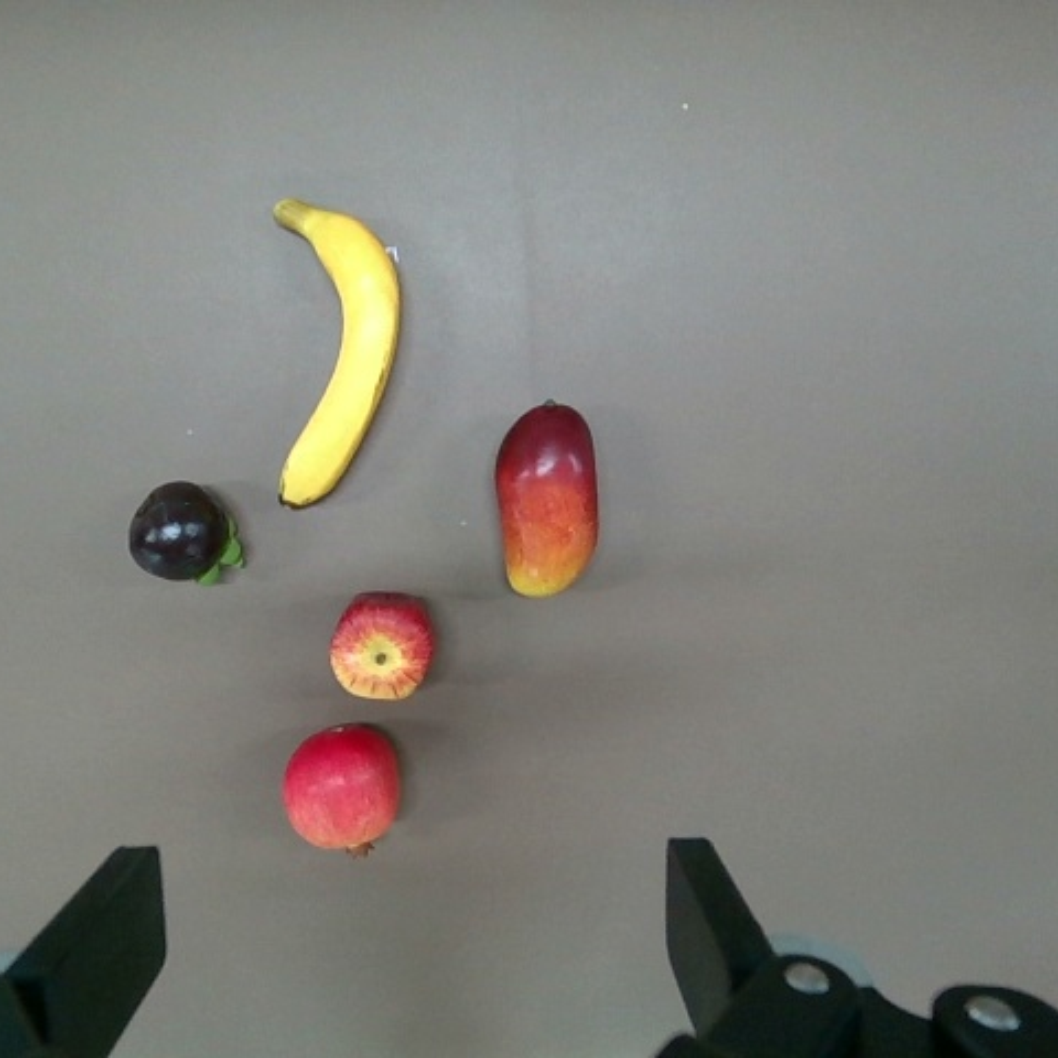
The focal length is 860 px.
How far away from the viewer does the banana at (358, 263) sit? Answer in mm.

508

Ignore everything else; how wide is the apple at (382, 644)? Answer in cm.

6.2

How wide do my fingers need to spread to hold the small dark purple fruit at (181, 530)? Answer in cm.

6.6

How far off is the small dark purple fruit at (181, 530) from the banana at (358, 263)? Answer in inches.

7.6

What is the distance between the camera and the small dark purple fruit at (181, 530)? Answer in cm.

52.2

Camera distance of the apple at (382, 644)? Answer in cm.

52.2

